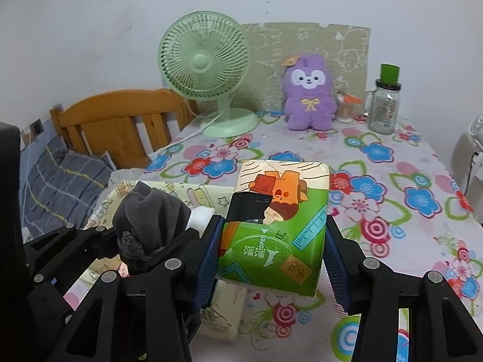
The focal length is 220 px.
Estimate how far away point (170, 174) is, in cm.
44.9
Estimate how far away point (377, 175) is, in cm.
41.0
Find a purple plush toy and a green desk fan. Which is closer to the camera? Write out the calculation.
Purple plush toy: pixel (306, 83), depth ≈ 55.1 cm
Green desk fan: pixel (203, 51), depth ≈ 41.1 cm
Depths: 41.1 < 55.1
Answer: green desk fan
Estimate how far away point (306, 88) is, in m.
0.549
